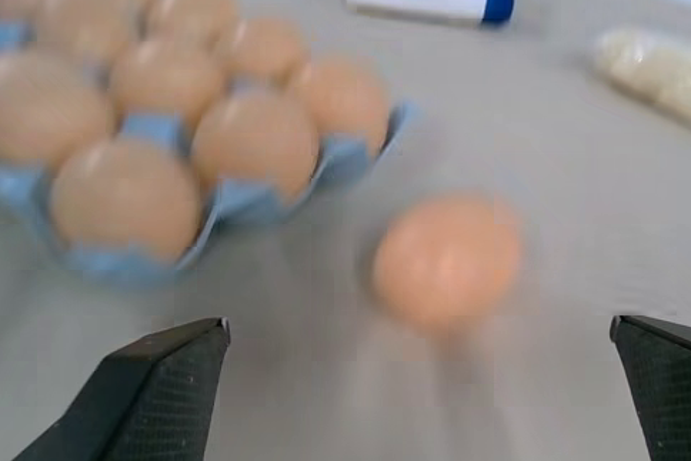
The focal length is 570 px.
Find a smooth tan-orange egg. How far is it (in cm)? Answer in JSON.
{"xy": [449, 257], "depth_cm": 17.1}
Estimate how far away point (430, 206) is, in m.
0.19
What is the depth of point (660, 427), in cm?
8.7
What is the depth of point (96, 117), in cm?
18.9
